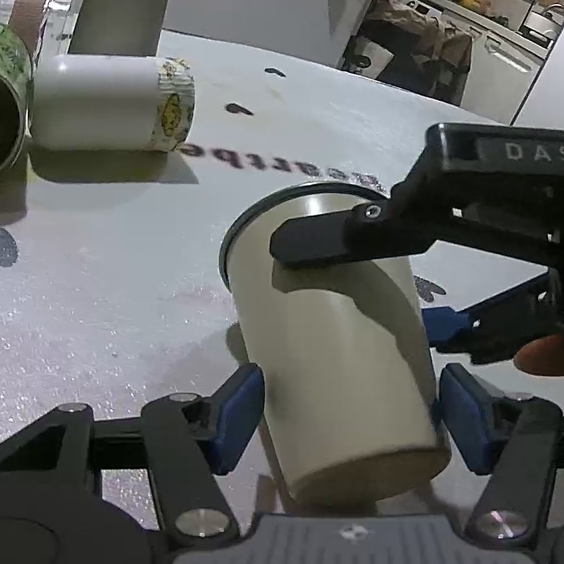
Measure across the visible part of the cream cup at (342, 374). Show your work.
Physical size ≈ 11.2 cm
Edges: (294, 187), (376, 502)
Size in pixels = sqrt((376 - 294)^2 + (502 - 187)^2) = 325 px
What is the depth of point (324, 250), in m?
0.15
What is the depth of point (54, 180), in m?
0.27
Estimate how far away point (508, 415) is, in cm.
10.0
